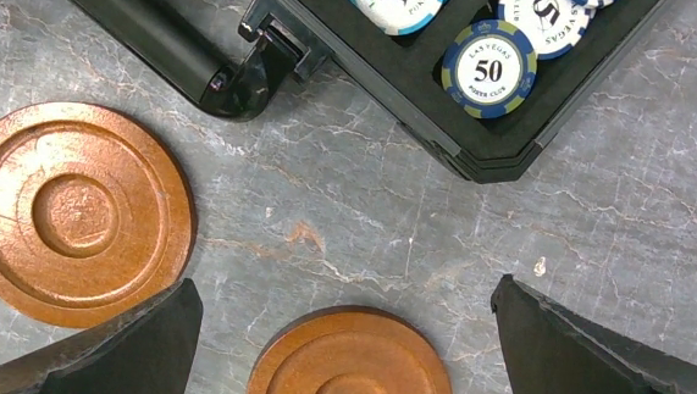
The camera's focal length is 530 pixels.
* **farther target (the spot at pixel x=347, y=50, the spot at pixel x=372, y=120):** the spot at pixel x=372, y=120
* **Euclidean distance the spot at pixel x=75, y=262 to the spot at pixel x=347, y=50:** 0.166 meters
* **the spot at pixel x=75, y=262 camera depth:** 0.255 meters
* **the spot at pixel x=182, y=87 / the spot at pixel x=31, y=277 distance:** 0.120 meters
* **real distance the spot at pixel x=372, y=120 to the spot at pixel x=314, y=329:** 0.109 meters
* **the spot at pixel x=314, y=329 depth (from camera):** 0.262 meters
* **distance from camera to the spot at pixel x=182, y=87:** 0.238 meters
